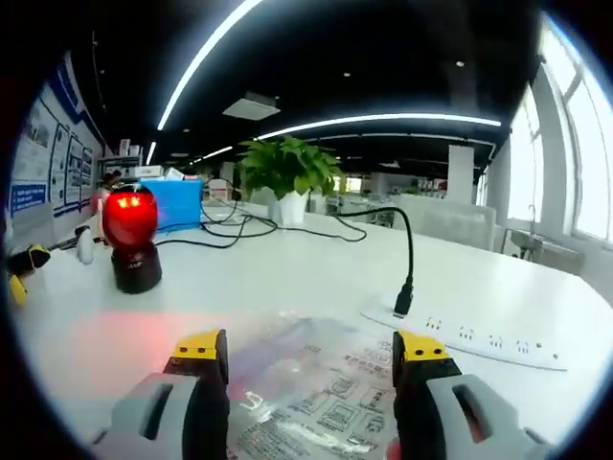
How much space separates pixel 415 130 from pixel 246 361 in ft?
16.313

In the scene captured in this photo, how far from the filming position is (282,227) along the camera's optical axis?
0.643 meters

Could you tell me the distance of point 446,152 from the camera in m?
4.207

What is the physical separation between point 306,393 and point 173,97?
4238mm

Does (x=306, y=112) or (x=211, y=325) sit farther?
(x=306, y=112)

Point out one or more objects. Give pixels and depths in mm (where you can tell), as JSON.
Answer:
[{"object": "counter", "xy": [287, 278], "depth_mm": 291}, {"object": "sheet goods", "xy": [325, 393], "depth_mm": 99}, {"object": "scanner", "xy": [131, 240]}]

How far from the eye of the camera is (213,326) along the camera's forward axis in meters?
0.165

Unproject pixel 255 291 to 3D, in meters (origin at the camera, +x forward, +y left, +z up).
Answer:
(0.244, 0.080, -0.069)

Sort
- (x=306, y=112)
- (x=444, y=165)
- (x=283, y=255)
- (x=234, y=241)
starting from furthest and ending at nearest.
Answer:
1. (x=444, y=165)
2. (x=306, y=112)
3. (x=234, y=241)
4. (x=283, y=255)

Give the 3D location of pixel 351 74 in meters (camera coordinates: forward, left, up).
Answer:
(2.247, -0.478, 2.390)

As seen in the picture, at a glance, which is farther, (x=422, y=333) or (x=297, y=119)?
(x=297, y=119)

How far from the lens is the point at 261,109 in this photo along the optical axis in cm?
336.5

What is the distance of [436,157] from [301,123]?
11.658 ft

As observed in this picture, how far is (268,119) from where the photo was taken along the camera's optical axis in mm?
4045

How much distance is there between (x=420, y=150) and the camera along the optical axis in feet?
14.812

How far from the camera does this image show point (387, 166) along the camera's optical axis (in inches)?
196.59

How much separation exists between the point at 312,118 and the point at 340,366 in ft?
15.343

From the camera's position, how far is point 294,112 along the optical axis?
372.4 cm
